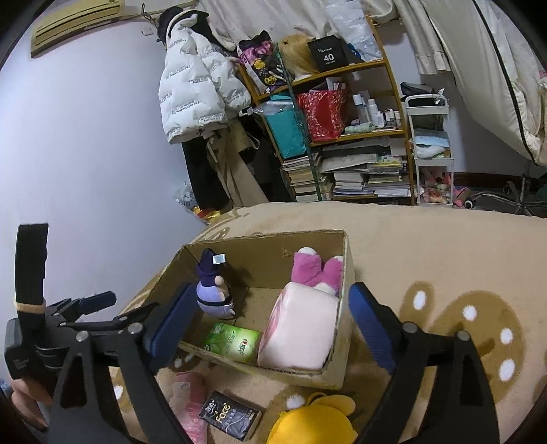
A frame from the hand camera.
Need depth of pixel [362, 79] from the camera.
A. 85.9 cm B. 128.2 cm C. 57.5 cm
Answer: A.
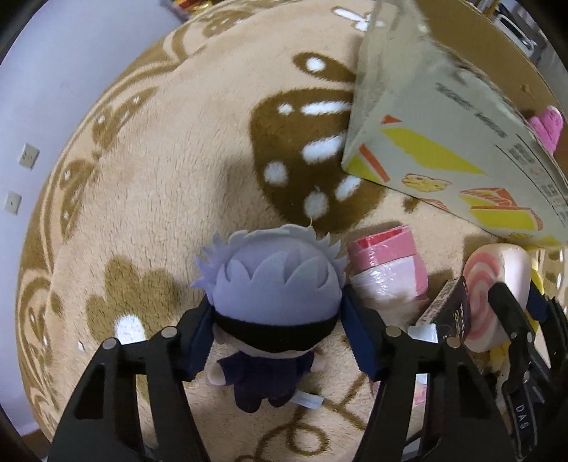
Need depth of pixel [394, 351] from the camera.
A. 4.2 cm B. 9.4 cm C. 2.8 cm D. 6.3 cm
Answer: D.
